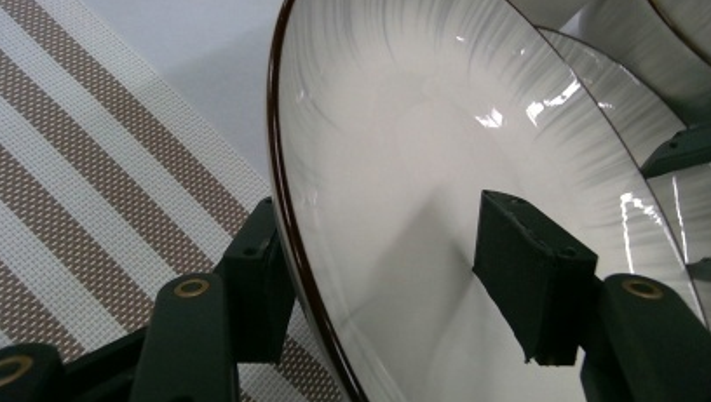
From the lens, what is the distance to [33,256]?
0.123 m

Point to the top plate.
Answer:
(406, 147)

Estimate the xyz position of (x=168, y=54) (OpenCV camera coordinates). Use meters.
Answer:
(-0.082, -0.064, 0.165)

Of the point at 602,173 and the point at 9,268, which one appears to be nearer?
the point at 9,268

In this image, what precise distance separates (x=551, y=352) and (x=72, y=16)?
20.8cm

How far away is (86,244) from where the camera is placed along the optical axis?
129 mm

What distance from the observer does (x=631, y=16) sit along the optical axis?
18.4 centimetres

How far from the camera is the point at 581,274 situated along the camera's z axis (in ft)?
0.225

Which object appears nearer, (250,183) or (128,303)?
(128,303)

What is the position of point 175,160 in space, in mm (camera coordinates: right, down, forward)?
(-71, -16, 148)

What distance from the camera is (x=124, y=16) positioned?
165 millimetres

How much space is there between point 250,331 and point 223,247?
0.075 meters

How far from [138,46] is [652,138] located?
0.249m

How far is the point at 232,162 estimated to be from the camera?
0.155 m

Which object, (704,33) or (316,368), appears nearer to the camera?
(316,368)

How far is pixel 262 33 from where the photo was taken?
0.602 feet

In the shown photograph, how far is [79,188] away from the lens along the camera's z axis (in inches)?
5.29

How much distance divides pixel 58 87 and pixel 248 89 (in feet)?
0.234
